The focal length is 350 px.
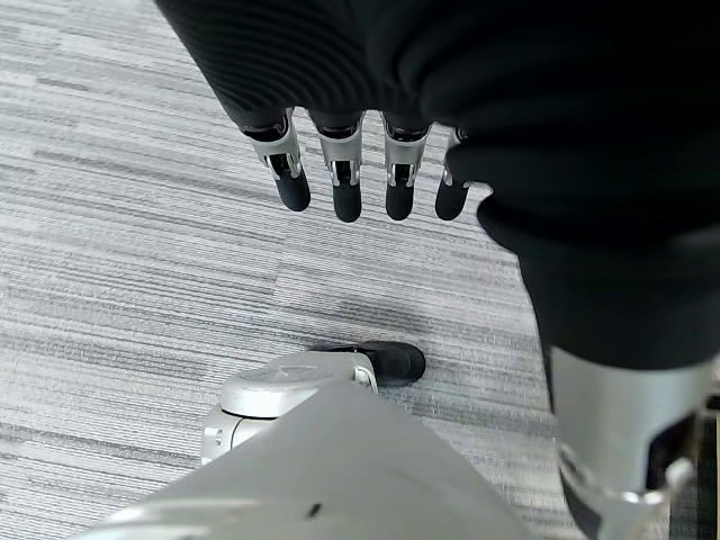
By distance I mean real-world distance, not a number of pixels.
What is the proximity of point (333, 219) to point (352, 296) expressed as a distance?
12.6 cm

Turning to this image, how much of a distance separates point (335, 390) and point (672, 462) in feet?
0.502

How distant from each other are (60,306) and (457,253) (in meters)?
0.583

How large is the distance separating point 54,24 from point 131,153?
0.913ft

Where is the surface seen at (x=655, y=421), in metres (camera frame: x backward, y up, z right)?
(-0.068, -0.025, 0.055)

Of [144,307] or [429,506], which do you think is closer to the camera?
[429,506]

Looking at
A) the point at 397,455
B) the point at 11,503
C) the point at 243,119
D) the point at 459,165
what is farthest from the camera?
the point at 11,503

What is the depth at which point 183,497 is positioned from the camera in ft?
0.325

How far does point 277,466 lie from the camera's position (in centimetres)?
11.7

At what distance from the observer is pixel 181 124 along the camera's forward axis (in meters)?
0.558

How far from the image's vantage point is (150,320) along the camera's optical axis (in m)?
0.500

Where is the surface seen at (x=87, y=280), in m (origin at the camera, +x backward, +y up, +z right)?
(-0.501, 0.014, -0.398)

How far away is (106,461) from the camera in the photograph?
0.467 meters

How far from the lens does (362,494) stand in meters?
0.109

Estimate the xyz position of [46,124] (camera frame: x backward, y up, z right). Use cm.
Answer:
(-53.3, 25.3, -48.9)

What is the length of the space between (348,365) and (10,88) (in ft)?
2.286

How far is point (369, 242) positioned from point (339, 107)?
468 millimetres

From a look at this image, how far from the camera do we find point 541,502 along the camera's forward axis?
507mm

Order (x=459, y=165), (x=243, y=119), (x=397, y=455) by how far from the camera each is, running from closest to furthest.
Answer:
(x=459, y=165) < (x=243, y=119) < (x=397, y=455)

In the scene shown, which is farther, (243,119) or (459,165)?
(243,119)

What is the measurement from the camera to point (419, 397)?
1.691 ft

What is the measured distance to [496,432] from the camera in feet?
1.701
